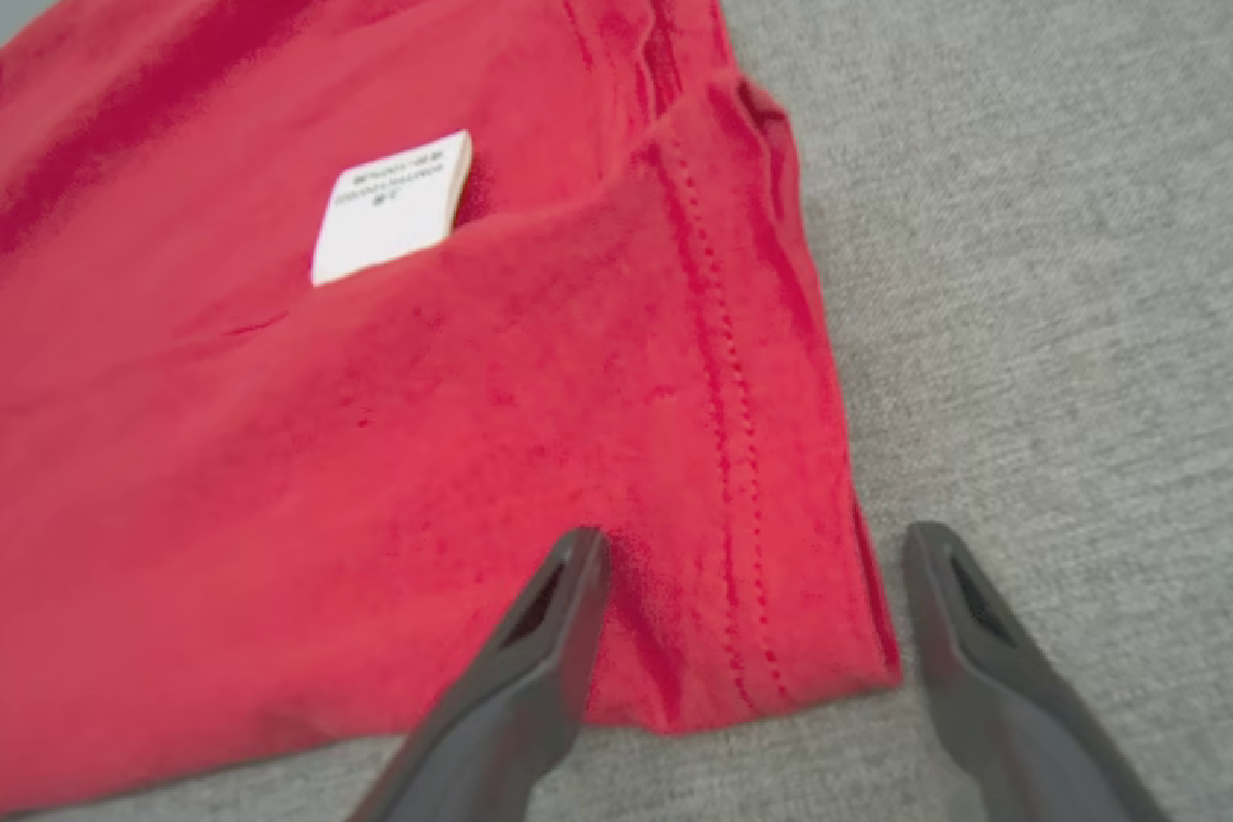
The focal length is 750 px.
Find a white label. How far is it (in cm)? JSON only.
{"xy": [398, 192], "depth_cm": 13.2}
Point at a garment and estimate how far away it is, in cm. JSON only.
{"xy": [175, 485], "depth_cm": 12.2}
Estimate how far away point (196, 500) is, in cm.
12.0
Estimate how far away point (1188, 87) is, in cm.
11.6
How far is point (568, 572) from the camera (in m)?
0.095
